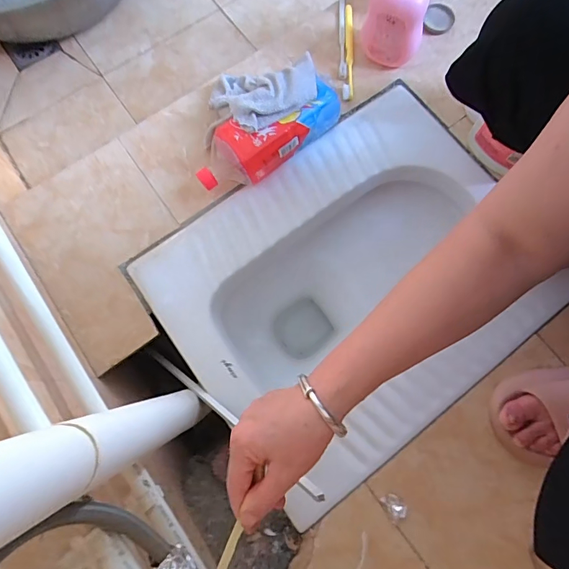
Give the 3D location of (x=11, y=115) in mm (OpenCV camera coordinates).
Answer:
(-587, -367, 878)

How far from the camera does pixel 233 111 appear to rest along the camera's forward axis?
545 mm

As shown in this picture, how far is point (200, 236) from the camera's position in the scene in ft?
1.91

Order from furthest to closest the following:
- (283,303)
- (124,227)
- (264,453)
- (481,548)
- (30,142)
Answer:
(30,142), (283,303), (124,227), (481,548), (264,453)

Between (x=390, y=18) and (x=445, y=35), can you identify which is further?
(x=445, y=35)

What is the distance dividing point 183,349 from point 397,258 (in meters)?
0.37

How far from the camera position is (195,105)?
0.64 m

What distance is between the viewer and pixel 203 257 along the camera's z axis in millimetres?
576

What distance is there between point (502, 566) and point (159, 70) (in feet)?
3.47

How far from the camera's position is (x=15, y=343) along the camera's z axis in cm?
44.0

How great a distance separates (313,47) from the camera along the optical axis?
25.45 inches

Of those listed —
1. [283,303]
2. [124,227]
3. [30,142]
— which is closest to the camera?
[124,227]

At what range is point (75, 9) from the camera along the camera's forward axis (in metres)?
0.87

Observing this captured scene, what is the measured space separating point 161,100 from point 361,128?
479 mm

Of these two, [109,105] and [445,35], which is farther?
[109,105]

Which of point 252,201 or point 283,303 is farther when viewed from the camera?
point 283,303

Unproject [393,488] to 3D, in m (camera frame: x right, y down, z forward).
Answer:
(0.136, 0.250, 0.514)

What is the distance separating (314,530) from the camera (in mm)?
507

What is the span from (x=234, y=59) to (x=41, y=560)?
91.5cm

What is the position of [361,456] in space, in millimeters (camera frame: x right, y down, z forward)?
(98, 216, 523)

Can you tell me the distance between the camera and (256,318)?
700 millimetres

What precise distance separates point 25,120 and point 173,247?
0.57 metres

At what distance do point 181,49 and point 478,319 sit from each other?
89.0 cm
